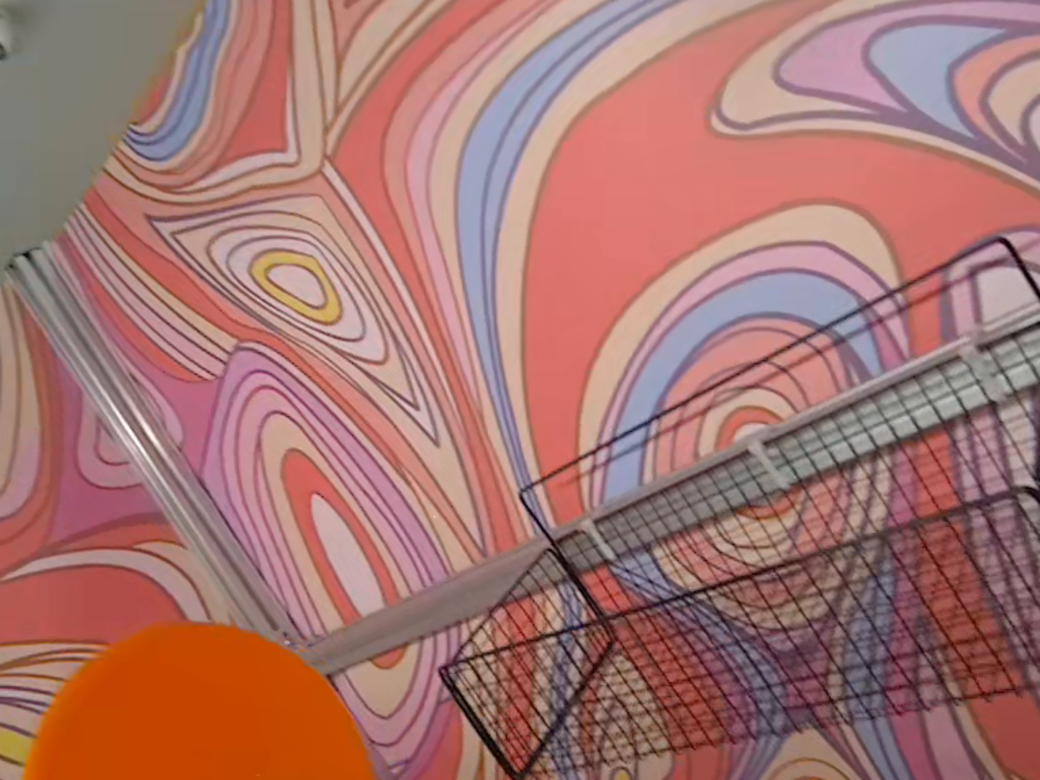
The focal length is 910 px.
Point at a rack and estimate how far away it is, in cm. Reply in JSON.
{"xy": [865, 556], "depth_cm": 60.8}
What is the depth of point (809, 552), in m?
0.620
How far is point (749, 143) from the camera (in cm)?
55.0
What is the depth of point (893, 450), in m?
0.566
